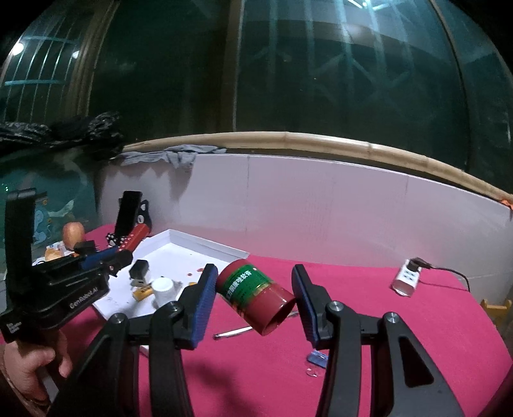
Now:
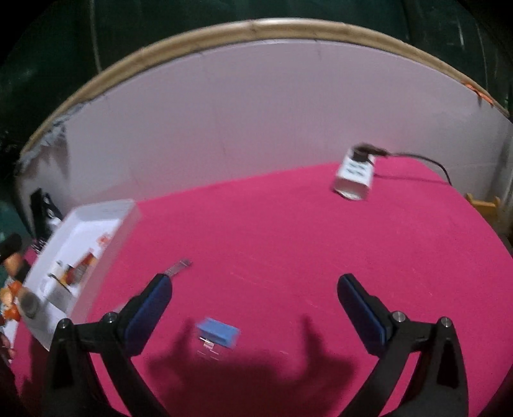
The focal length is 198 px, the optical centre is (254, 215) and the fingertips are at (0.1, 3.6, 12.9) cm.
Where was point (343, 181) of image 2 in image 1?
[399, 282]
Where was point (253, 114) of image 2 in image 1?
[352, 218]
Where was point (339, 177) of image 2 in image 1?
[397, 279]
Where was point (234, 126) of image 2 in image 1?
[337, 223]
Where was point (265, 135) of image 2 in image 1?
[355, 237]
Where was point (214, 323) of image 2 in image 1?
[319, 355]
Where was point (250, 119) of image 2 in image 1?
[349, 222]
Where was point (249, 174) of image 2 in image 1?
[335, 262]
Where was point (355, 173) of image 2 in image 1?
[408, 278]
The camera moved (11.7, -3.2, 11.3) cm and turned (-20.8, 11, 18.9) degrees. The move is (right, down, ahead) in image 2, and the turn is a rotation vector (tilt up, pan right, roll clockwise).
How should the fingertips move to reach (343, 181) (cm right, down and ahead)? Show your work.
In image 1: (399, 282)
Lens distortion: too large to triangulate
Depth by eye: about 27.0 cm
Right of the camera: about 13.3 cm
Down from the camera: about -5.2 cm
Offset = (right, down, depth) - fingertips = (13.3, -5.2, 27.0) - (0.1, 3.6, 12.9) = (13.2, -8.8, 14.1) cm
Would closing now pinch that exact spot? no
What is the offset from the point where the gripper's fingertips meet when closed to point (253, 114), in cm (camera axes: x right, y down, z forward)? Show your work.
In image 1: (352, 218)
Lens distortion: too large to triangulate
Depth by eye: about 30.1 cm
Right of the camera: about -0.2 cm
Down from the camera: about -17.1 cm
Offset = (right, down, depth) - fingertips = (-0.2, -17.1, 30.1) - (0.1, 3.6, 12.9) = (-0.3, -20.7, 17.2) cm
Would closing now pinch that exact spot? no
